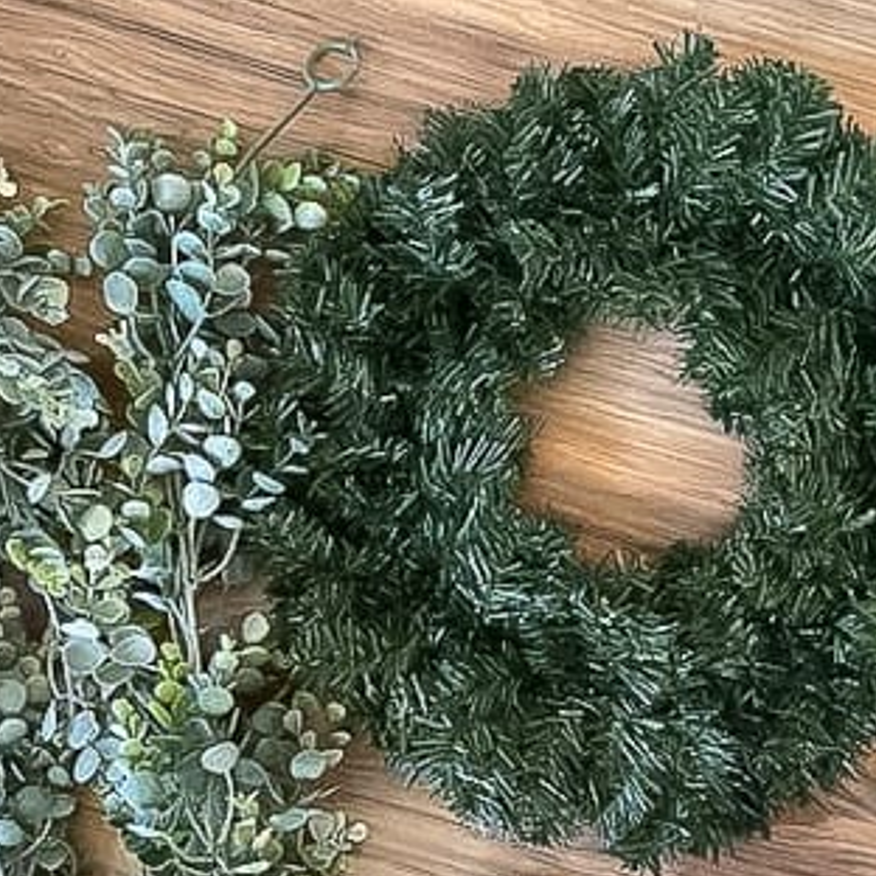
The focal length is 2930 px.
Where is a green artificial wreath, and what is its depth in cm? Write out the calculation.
Position in the image: (773, 369)
Endpoints: (526, 835), (767, 65)
Span in the image = √((767 − 526)² + (835 − 65)²) = 807 px
Physical span ≈ 42.3 cm
Distance = focal length × physical span ÷ span in the image = 2930 × 42.3 ÷ 807 = 153.6 cm
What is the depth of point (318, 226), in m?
1.576
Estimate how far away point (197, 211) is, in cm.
155.8
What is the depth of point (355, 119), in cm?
164.2
